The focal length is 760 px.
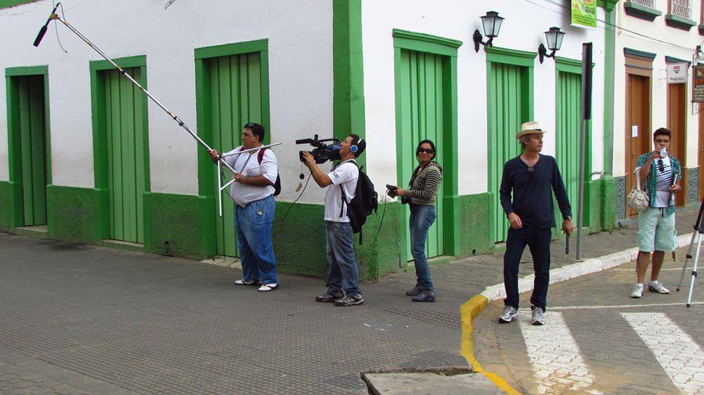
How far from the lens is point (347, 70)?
26.5ft

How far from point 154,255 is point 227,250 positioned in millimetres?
1315

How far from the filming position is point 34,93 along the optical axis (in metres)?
12.9

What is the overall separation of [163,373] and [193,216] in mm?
4906

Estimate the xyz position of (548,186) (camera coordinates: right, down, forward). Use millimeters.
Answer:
(1775, -99, 6824)

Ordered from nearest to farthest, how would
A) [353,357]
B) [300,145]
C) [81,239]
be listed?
[353,357], [300,145], [81,239]

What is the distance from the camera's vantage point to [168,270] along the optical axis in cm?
941

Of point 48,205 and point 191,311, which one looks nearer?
point 191,311

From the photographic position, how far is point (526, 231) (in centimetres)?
679

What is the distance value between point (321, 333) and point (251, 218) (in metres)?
1.99

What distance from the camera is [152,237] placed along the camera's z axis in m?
10.6

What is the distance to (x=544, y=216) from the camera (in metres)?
6.74

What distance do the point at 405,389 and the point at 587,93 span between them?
6.14 metres

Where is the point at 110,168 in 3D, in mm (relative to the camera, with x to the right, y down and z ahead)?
(-3626, -429, 11359)

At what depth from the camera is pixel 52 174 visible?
39.7 feet

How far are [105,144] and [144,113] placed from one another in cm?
128

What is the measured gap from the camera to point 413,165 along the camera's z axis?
940cm

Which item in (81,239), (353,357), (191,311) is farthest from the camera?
(81,239)

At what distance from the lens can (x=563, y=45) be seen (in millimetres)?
12273

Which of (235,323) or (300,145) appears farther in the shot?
(300,145)

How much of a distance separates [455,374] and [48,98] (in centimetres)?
905

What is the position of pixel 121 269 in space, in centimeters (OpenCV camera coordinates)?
(-289, 90, 949)

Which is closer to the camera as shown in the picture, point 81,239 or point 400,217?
point 400,217
